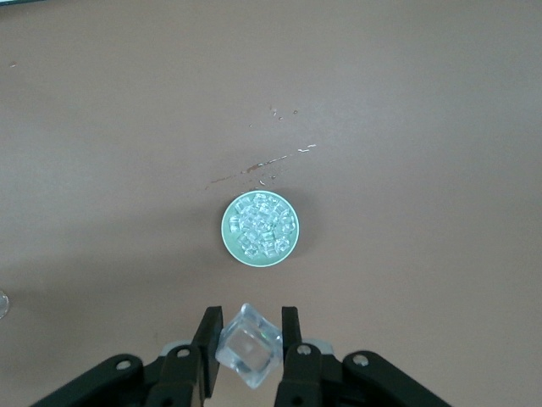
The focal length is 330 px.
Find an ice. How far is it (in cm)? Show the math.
Position in the image: (249, 349)
Edge pixels: (226, 326), (275, 367)
Apparent span = sqrt((275 - 226)**2 + (367 - 326)**2) = 64 px
True span ~ 3.0 cm
Depth = focal length * true span / apparent span = 330 * 3.0 / 64 = 15.5 cm
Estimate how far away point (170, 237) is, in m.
0.620
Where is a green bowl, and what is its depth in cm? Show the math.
Position in the image: (230, 237)
Edge pixels: (221, 228), (299, 228)
Apparent span = 299 - 221 = 78 px
True span ~ 13.5 cm
Depth = focal length * true span / apparent span = 330 * 13.5 / 78 = 57.1 cm
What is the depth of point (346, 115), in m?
0.588
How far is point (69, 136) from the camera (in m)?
0.597
